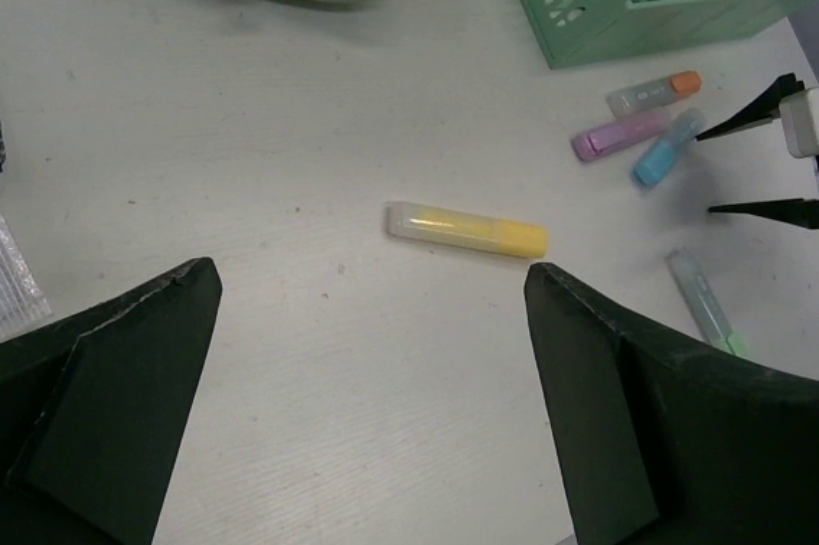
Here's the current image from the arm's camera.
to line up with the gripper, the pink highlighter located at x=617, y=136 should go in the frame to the left.
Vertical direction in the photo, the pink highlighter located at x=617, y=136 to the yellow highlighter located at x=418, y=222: down.
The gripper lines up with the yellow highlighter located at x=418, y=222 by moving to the right.
